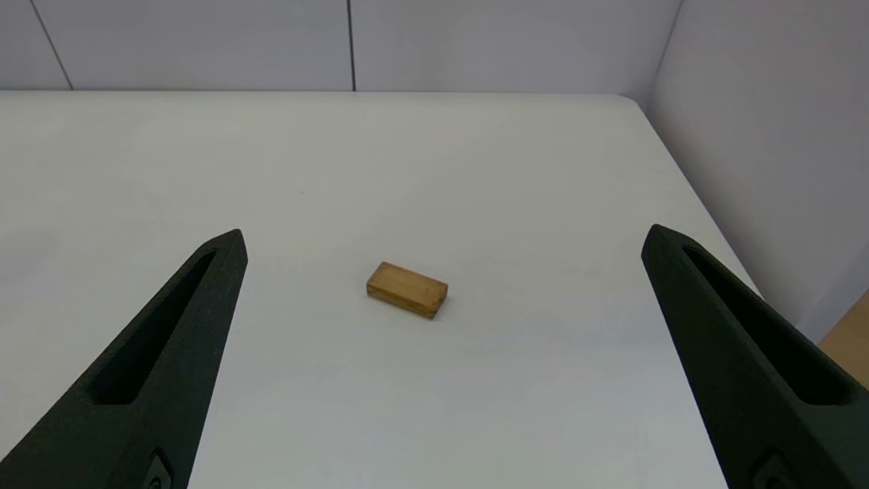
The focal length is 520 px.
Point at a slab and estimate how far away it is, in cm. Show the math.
Pixel: (407, 289)
Opposite edges: (371, 275), (442, 303)
Size in pixels = √((442 - 371)² + (303 - 275)²) = 76 px
True size ≈ 6.7 cm
Distance from the camera = focal length × true size / size in pixels = 520 × 6.7 / 76 = 45.8 cm
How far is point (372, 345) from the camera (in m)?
0.409
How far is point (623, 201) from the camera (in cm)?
55.6
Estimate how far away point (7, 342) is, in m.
0.415
